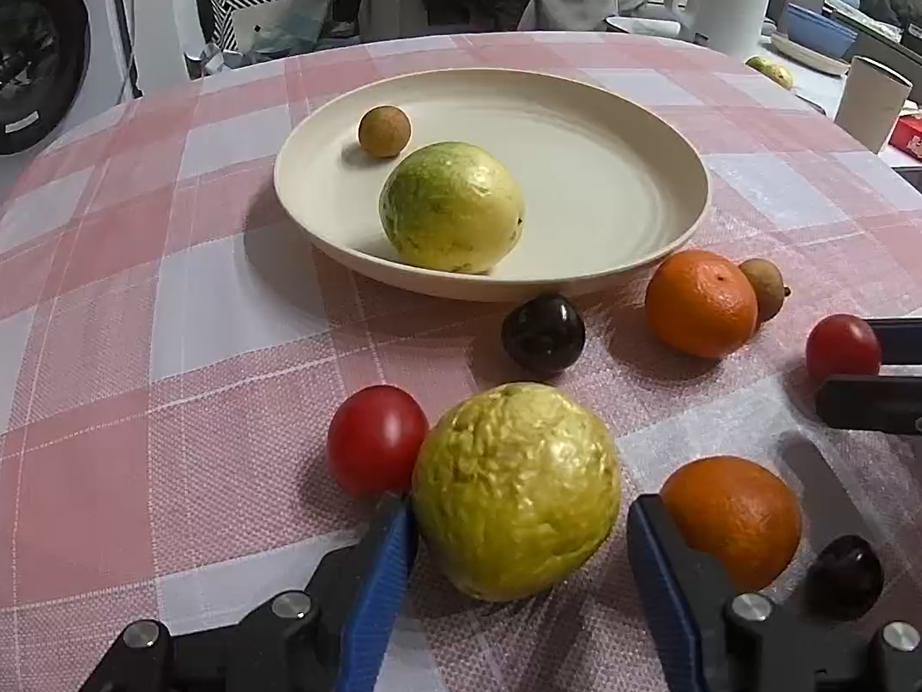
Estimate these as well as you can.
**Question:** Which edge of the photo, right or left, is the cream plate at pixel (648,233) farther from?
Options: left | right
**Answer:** left

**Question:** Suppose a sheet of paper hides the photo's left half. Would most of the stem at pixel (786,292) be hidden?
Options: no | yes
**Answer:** no

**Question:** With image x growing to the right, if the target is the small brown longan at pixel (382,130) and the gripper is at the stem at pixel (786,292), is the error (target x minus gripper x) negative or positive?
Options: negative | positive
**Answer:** negative

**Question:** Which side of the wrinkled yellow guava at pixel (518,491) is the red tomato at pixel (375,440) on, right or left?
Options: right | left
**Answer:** left

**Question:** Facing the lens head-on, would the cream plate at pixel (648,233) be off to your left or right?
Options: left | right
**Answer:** left

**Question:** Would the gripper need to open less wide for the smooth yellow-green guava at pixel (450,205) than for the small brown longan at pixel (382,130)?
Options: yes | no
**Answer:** no

